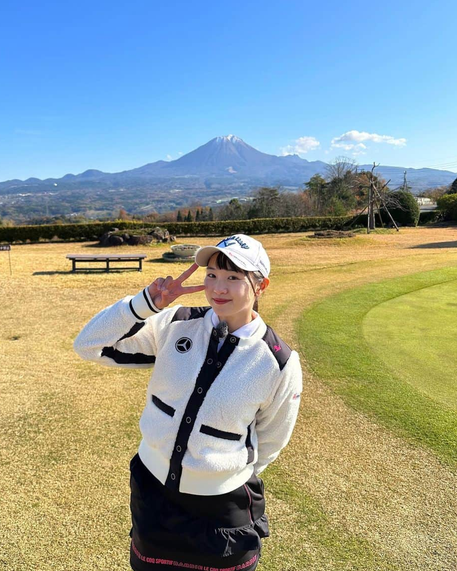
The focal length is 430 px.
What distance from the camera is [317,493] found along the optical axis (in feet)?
11.1

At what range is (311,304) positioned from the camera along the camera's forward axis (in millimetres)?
9630

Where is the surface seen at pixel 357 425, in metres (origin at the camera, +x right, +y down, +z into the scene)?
(1.33, 1.44, 4.47)

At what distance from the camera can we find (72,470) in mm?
3635

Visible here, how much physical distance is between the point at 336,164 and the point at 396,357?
55.0m

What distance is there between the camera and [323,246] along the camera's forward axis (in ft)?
72.2

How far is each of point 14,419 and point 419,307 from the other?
7513mm

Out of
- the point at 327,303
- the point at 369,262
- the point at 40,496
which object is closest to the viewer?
the point at 40,496

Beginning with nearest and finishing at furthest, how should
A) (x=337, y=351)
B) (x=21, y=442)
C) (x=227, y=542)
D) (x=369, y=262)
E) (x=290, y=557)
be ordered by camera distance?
(x=227, y=542), (x=290, y=557), (x=21, y=442), (x=337, y=351), (x=369, y=262)

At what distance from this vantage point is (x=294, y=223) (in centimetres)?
3217

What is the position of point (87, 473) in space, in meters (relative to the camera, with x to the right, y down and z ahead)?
(-1.19, 1.59, 3.58)

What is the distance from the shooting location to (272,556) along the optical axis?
109 inches

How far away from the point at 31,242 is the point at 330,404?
26.0 metres

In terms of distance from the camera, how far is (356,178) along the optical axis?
40.8 meters

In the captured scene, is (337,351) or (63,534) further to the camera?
(337,351)

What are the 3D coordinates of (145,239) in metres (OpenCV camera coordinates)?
(-4.33, -2.42, 22.40)

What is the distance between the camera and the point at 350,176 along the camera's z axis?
54.8 m

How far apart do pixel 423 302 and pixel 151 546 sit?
8729mm

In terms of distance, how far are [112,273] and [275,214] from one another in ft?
122

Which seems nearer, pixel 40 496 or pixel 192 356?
pixel 192 356

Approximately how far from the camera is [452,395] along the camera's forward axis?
494 centimetres

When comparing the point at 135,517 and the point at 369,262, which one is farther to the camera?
the point at 369,262

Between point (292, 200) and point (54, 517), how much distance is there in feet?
176
